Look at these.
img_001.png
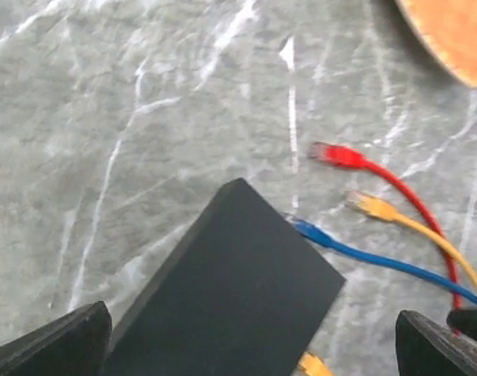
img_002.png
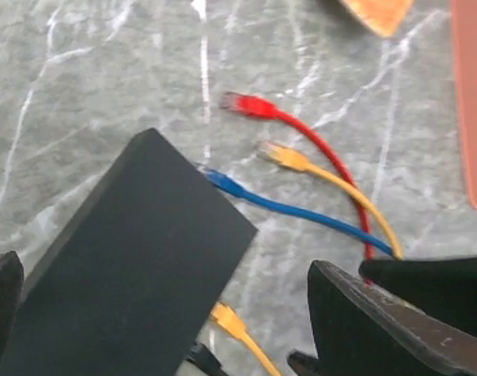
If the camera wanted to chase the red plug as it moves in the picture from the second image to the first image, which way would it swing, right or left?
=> right
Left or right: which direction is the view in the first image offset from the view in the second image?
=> left
